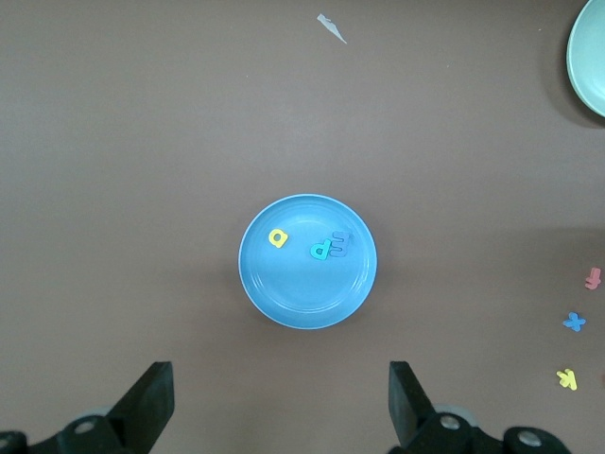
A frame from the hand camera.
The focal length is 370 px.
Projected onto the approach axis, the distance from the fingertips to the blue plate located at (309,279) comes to 381 millimetres.
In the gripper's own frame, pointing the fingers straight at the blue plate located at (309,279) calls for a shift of 16 millimetres to the right and 43 millimetres down.
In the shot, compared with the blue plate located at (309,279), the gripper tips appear lower.
